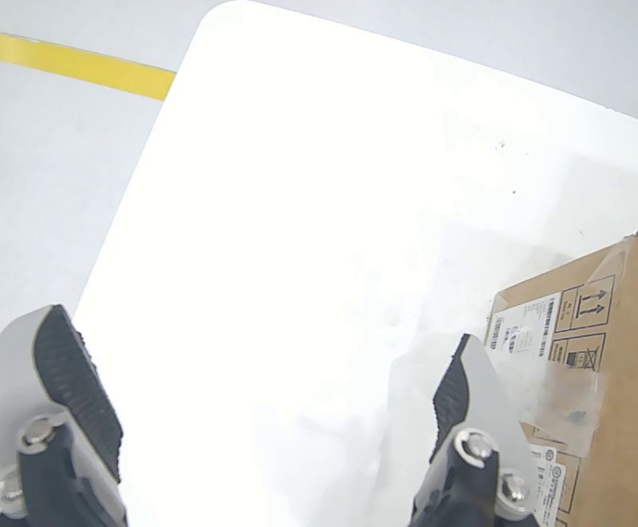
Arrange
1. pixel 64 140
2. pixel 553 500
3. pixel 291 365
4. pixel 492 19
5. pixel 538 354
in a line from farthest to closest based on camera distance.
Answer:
pixel 492 19 > pixel 64 140 > pixel 291 365 > pixel 538 354 > pixel 553 500

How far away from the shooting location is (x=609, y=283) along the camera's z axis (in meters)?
0.26

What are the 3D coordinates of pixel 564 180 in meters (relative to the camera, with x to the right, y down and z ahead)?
(0.259, -0.086, 0.446)

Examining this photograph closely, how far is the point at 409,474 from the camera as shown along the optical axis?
34.8cm

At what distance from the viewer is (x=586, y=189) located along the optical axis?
446mm

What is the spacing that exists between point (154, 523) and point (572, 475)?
33.8 cm

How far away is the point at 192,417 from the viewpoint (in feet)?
1.12

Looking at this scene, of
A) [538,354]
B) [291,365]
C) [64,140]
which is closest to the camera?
[538,354]

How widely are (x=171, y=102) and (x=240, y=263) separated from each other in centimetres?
20.1

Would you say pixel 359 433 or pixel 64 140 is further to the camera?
pixel 64 140

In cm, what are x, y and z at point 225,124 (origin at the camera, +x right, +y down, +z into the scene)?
(-10.2, -15.1, 42.6)

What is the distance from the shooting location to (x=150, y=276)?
0.37 meters

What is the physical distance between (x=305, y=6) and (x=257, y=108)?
103.7 centimetres

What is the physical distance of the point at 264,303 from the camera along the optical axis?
37.8cm

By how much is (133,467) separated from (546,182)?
51.5 centimetres

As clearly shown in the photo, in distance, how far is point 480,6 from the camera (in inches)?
52.21

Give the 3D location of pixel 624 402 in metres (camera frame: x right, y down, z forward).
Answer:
(0.173, 0.078, 0.220)

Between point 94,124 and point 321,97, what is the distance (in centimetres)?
96.1

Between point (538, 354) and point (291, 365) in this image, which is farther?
point (291, 365)

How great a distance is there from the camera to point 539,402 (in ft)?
0.93

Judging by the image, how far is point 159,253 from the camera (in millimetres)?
380

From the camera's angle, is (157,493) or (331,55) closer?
(157,493)

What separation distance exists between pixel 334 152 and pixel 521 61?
1.15 meters
